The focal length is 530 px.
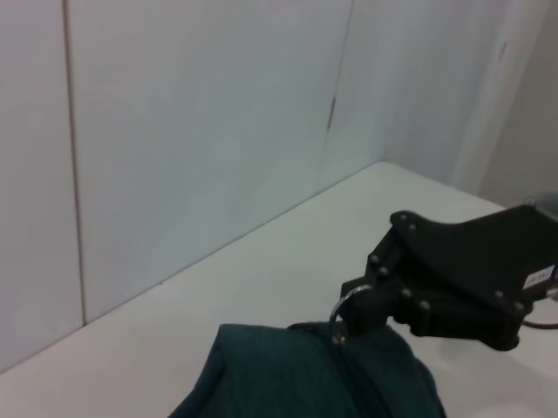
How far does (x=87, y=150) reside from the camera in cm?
40.0

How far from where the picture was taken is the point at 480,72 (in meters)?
1.17

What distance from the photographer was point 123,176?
44.0 cm

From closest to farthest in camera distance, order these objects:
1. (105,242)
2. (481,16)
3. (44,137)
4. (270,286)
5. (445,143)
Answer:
(44,137) < (105,242) < (270,286) < (481,16) < (445,143)

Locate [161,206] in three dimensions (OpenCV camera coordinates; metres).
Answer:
(-0.104, -0.005, 0.497)

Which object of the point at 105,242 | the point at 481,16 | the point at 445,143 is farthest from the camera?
the point at 445,143

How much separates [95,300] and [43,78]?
213 millimetres

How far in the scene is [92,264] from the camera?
0.46 metres

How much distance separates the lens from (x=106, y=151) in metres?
0.41

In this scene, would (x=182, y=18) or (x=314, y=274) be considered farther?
(x=314, y=274)

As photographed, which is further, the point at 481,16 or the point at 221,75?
the point at 481,16

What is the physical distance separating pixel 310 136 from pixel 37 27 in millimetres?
392

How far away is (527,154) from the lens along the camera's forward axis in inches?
63.26

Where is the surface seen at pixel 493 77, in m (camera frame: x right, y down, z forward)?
(0.524, -0.321, 1.275)

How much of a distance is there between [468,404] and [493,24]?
871 mm

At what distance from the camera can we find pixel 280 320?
53.4 cm

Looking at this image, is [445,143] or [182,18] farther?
[445,143]

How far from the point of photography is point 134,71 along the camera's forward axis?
404 millimetres

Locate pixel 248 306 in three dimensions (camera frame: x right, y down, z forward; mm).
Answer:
(-26, 98, 543)

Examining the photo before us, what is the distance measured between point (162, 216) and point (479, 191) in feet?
4.76

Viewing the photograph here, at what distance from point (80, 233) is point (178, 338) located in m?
0.14

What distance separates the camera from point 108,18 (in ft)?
1.20
